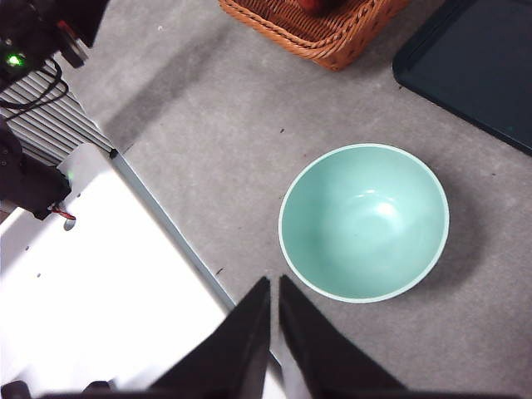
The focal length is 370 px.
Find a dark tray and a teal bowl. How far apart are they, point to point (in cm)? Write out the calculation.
Dark tray: pixel (474, 67), depth ≈ 33.5 cm
Teal bowl: pixel (363, 221), depth ≈ 32.5 cm
Gap in the image plane ≈ 16.9 cm
Depth gap = 33.5 − 32.5 = 1.0 cm
Straight-line distance = √(gap in the image plane² + depth gap²) = √(16.9² + 1.0²) = 16.9 cm
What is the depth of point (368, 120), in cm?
36.1
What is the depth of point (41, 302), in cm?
43.2
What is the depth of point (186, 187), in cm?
41.7
